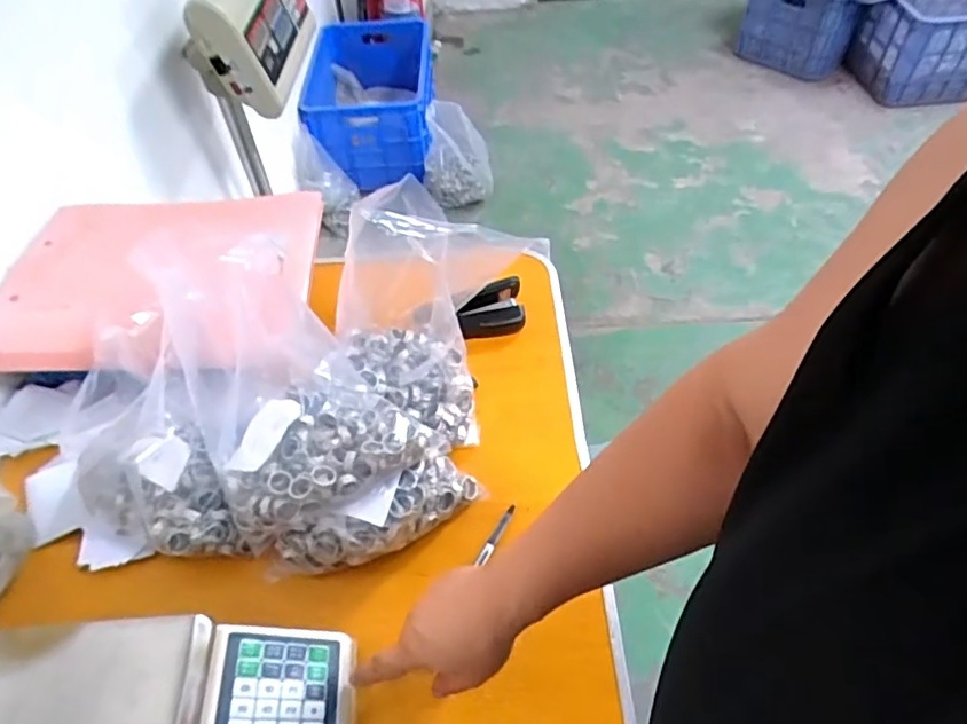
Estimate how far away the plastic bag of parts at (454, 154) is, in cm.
176.7
